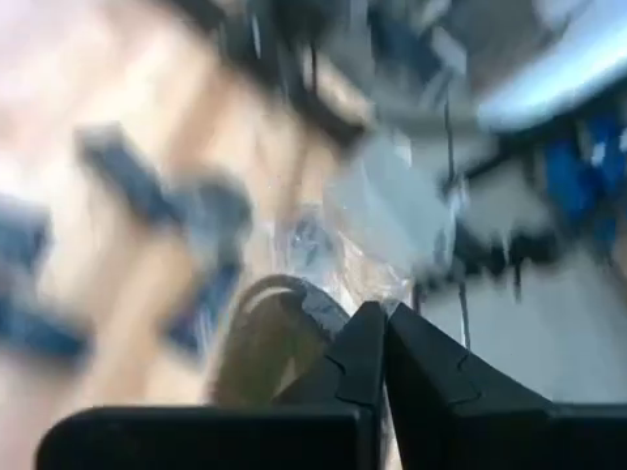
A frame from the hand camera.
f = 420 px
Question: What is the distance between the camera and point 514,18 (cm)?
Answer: 208.4 cm

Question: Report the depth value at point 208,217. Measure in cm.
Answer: 43.4 cm

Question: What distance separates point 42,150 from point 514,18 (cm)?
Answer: 236.6 cm

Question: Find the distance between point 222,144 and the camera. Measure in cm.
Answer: 50.6 cm

